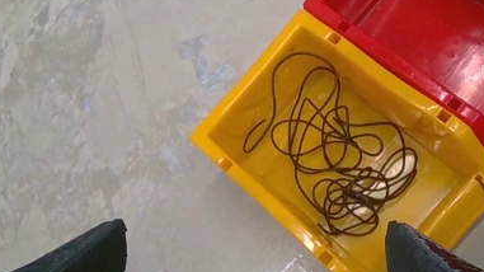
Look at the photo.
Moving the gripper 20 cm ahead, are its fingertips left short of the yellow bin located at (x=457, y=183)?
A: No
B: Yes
A
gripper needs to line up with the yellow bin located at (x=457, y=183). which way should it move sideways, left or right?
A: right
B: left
A
